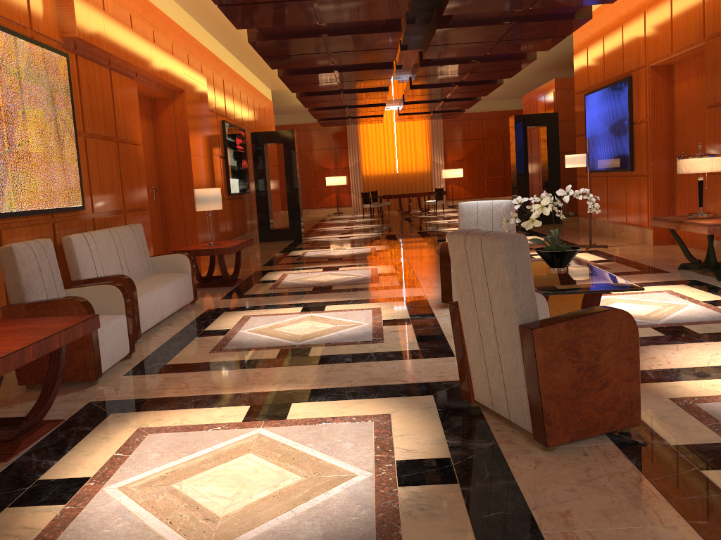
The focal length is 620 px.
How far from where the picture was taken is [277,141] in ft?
46.1

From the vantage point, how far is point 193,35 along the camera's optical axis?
1055cm

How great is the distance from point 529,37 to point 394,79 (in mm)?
8927

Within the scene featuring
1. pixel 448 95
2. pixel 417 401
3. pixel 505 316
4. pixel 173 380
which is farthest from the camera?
pixel 448 95

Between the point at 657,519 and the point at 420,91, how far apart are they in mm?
13433

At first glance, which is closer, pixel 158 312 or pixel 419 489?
pixel 419 489

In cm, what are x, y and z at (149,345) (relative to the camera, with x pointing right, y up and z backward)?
(-173, -83, -513)

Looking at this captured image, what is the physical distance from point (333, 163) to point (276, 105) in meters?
4.03

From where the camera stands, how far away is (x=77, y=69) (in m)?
6.12

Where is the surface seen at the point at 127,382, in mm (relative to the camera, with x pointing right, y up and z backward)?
(-1549, -914, -4154)

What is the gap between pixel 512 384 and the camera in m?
2.85

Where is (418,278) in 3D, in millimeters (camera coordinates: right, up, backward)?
(714, -415, -7671)

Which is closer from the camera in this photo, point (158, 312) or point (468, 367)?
point (468, 367)

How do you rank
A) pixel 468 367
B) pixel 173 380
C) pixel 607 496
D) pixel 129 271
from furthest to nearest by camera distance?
1. pixel 129 271
2. pixel 173 380
3. pixel 468 367
4. pixel 607 496

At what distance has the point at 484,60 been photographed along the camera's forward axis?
1154cm

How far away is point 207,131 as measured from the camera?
33.9 ft

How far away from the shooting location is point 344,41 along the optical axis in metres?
9.07

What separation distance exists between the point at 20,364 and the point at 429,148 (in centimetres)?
2330

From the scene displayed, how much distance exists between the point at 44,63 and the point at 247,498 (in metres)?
4.46

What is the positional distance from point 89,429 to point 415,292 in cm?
399

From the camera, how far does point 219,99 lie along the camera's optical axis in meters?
12.0

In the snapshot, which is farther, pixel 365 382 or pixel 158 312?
pixel 158 312

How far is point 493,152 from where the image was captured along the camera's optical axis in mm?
25426
